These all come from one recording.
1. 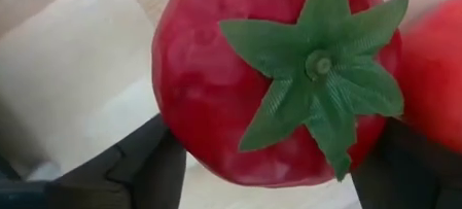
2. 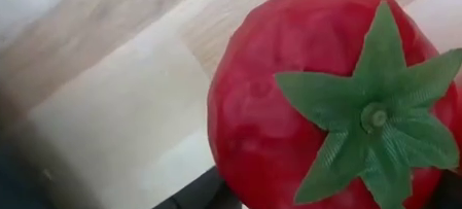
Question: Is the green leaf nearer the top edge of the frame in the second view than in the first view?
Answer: no

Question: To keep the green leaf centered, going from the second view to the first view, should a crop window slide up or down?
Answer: up

